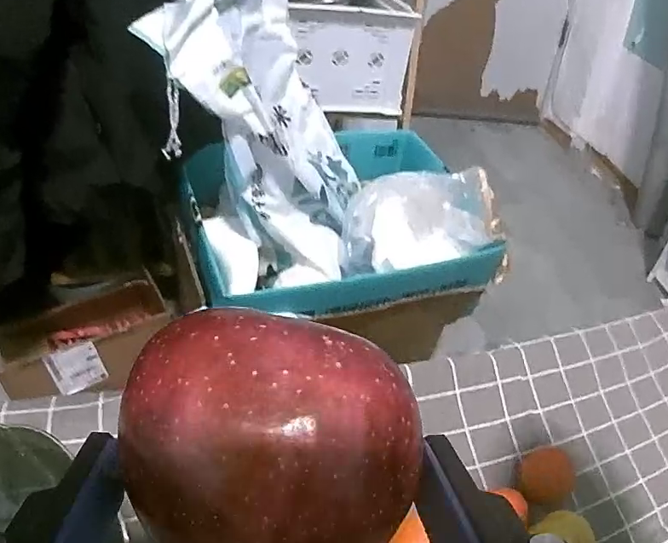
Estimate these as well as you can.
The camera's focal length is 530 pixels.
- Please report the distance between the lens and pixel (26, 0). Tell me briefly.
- Pixel (26, 0) appears at a camera distance of 36.8 centimeters.
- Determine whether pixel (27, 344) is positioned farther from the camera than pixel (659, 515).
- yes
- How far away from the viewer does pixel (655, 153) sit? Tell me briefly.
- In camera coordinates, pixel (655, 153) has a depth of 133.5 centimeters.
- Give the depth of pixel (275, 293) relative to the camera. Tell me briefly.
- Pixel (275, 293) appears at a camera distance of 50.5 centimeters.
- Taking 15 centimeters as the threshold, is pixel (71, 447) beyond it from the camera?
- yes
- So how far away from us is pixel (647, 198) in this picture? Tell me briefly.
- In this image, the depth of pixel (647, 198) is roughly 139.6 centimeters.
